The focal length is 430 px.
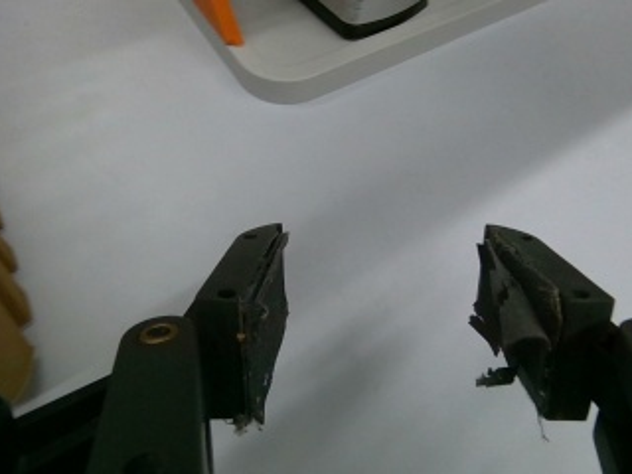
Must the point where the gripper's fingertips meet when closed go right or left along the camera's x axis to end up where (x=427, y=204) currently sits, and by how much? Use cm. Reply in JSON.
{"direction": "right", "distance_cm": 2.4}

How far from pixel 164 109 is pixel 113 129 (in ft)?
0.068

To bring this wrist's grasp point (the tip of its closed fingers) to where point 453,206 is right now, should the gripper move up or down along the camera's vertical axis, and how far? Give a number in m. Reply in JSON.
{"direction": "up", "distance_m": 0.019}

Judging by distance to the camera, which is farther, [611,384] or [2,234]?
[2,234]

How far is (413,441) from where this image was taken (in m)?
0.121

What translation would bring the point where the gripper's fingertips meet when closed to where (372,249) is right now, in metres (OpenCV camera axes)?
(0.002, -0.003, 0.037)

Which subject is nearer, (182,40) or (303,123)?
(303,123)

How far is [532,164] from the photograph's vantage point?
0.551 ft

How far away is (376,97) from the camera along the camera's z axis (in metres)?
0.182

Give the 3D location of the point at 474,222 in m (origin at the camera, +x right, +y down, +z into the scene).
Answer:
(0.059, -0.006, 0.155)

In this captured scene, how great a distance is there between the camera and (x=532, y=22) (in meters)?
0.209

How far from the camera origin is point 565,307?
0.222ft

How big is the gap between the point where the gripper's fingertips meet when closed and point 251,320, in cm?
4.8

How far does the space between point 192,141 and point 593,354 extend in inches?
5.89

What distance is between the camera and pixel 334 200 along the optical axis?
0.158 m

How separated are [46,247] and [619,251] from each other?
20.1 cm

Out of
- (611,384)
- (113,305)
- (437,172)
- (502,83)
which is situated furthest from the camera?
(502,83)

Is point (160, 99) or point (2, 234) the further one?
point (160, 99)

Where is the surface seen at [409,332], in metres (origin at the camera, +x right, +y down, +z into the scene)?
(0.030, 0.031, 0.136)

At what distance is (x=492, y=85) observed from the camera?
188 mm

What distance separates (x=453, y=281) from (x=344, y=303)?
0.126 ft

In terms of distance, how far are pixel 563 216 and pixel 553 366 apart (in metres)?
0.107

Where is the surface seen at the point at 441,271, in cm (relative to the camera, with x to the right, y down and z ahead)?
(4.4, 1.2, 14.6)

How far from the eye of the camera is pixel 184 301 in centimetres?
14.0

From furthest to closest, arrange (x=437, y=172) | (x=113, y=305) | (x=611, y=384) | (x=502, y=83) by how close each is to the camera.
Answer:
(x=502, y=83)
(x=437, y=172)
(x=113, y=305)
(x=611, y=384)

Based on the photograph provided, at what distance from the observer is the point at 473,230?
0.503 ft

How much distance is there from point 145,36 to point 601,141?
0.673ft
